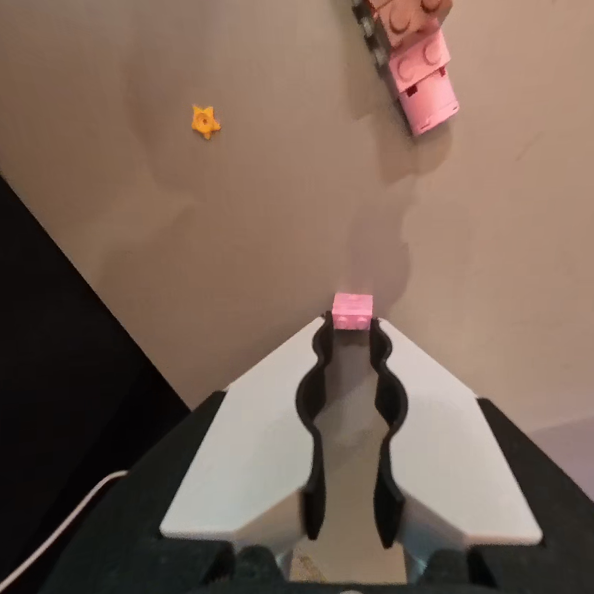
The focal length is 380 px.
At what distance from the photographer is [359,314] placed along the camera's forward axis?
14.8cm

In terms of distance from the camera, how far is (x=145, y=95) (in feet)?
0.502

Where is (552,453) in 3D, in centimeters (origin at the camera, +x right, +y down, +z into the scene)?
(13.7, 8.3, 17.2)

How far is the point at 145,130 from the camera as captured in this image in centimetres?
15.7

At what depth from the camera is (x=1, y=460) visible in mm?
149

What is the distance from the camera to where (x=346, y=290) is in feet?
0.537

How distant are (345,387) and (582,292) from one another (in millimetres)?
113

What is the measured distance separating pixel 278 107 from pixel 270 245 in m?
0.048

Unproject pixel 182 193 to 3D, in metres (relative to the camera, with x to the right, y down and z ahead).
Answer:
(-0.041, -0.037, 0.162)

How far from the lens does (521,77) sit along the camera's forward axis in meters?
0.127

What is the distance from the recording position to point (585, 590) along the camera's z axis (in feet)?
0.144

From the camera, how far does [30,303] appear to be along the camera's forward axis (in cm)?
16.8

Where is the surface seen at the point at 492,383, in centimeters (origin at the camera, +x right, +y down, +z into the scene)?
(9.5, 4.2, 16.5)

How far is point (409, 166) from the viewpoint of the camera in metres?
0.143
